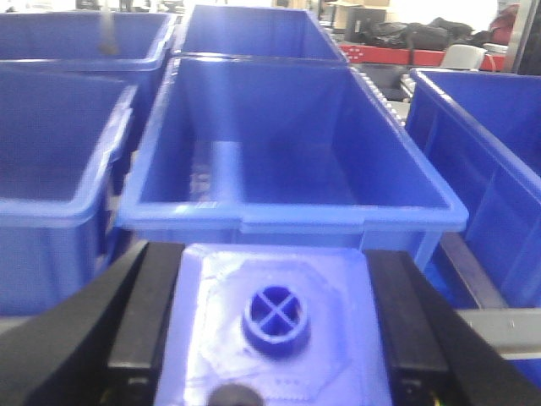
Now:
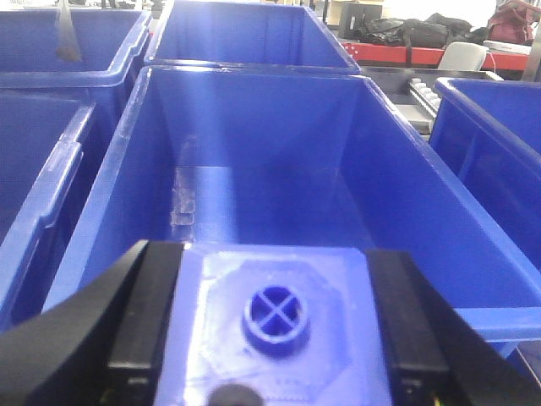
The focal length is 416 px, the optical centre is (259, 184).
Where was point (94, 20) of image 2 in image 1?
[129, 21]
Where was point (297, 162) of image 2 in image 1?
[296, 139]
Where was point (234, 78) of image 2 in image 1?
[244, 67]
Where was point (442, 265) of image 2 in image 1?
hidden
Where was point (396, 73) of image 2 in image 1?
[389, 69]
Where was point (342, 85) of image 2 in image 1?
[333, 74]
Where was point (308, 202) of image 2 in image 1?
[304, 170]
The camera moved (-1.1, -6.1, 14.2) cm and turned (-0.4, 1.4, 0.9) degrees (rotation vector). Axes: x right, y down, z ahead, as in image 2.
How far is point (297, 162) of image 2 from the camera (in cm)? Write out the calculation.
Match in image 1: (296, 139)
Lens distortion: small
Without the rotation = (296, 139) rotated by (0.4, -1.4, -0.9) degrees = (285, 136)
Disparity in y = 136 - 162 = -26 px
Pixels from centre = 136 - 184 = -48 px
Depth = (focal length · move down - pixels from centre · move ahead) / disparity = (416 · (-6.1) - (-48) · 14.2) / (-26) = (-2537.6 - (-681.6)) / (-26) = -1856 / (-26) = 71.4 cm
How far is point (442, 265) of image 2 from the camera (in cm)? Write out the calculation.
Match in image 1: hidden, so can't triangulate
Estimated depth ≈ 41.8 cm
